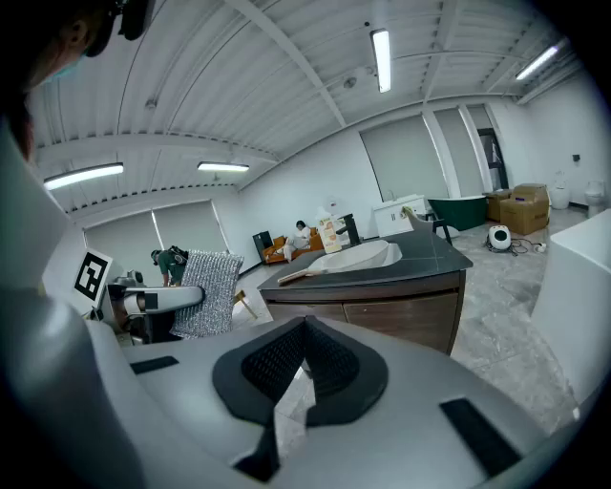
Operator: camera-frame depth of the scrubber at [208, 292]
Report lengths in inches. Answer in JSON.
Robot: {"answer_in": 7}
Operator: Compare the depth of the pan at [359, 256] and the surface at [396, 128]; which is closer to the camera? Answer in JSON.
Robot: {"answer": "pan at [359, 256]"}
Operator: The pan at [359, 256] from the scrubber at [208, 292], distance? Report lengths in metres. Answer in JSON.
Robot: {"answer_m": 0.69}
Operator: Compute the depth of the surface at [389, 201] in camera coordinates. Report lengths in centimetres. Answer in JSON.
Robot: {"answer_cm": 279}
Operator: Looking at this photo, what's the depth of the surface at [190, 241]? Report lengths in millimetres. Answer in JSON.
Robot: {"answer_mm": 3141}
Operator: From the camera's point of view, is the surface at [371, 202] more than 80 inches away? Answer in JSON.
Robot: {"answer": true}
